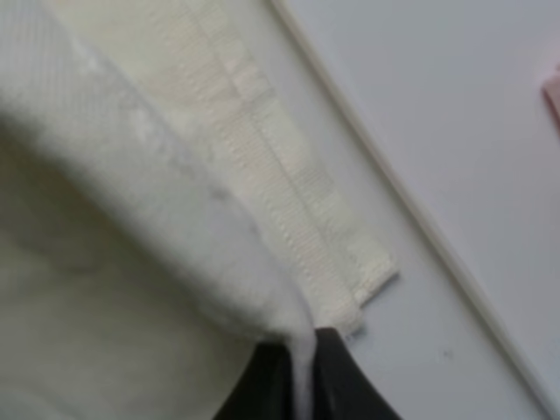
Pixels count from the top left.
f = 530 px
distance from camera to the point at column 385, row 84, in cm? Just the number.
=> 20.4
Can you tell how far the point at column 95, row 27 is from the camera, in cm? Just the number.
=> 16.7
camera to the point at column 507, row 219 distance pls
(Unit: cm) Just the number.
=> 21.6
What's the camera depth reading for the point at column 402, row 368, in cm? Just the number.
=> 19.3
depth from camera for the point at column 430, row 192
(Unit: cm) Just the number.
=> 20.5
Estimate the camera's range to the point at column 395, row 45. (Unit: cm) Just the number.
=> 20.7
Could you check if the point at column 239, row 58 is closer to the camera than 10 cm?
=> No.
